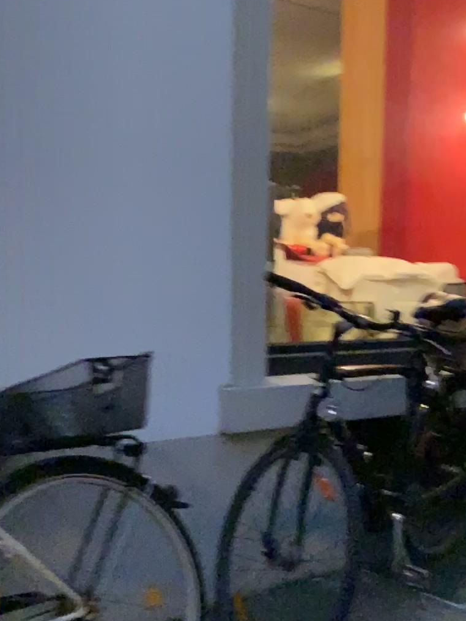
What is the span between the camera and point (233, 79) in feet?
9.99

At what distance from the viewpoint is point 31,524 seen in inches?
108

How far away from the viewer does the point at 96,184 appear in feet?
9.23

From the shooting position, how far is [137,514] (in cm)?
291

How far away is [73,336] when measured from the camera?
9.06ft

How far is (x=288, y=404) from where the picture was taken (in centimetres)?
322

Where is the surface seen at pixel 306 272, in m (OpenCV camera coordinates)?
(0.32, -0.17, 4.29)

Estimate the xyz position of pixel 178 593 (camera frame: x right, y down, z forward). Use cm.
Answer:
(-17, 86, 293)

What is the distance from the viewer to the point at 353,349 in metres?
3.30

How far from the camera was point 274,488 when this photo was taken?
3.13 m

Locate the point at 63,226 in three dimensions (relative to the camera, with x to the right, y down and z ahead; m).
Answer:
(-0.48, -0.24, 2.74)

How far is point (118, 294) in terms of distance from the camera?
287 cm
